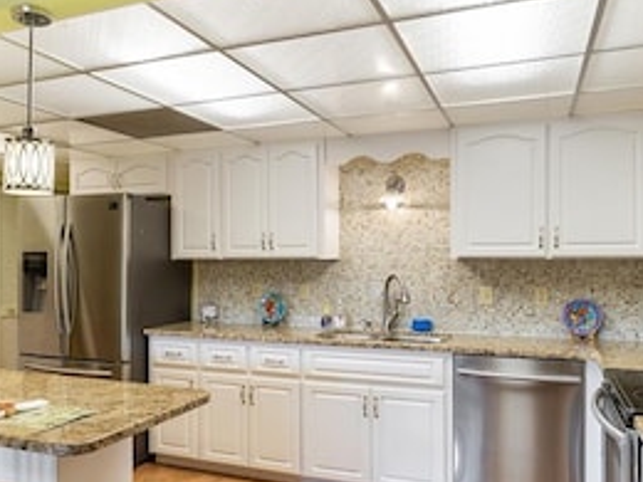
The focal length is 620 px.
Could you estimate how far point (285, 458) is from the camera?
3601 mm

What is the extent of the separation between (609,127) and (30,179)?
2.87m

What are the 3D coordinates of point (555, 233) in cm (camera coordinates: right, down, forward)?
(122, -3, 348)

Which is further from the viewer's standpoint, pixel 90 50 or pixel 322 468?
pixel 322 468

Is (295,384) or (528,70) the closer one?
(528,70)

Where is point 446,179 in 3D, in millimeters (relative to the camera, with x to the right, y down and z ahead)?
(746, -373, 3990)

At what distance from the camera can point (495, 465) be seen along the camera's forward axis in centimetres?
324

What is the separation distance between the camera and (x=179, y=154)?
4244 mm

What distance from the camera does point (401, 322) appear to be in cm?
402

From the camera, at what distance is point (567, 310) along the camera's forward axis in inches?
146

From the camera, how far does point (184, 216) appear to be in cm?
424

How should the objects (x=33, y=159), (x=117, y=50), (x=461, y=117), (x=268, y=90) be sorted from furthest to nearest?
(x=461, y=117) → (x=268, y=90) → (x=117, y=50) → (x=33, y=159)

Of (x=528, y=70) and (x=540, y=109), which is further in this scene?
(x=540, y=109)

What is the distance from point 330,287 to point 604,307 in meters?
1.62

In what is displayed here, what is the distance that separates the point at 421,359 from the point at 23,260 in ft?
9.29

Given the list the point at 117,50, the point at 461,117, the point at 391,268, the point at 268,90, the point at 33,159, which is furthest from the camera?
the point at 391,268

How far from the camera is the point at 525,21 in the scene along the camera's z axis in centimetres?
209

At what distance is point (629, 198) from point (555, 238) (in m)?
0.40

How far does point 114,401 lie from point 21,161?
0.81m

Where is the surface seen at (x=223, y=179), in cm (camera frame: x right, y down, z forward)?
(-68, -40, 415)

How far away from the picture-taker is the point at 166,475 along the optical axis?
375cm

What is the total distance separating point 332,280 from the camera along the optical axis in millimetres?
4191

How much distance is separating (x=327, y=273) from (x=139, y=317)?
129 cm
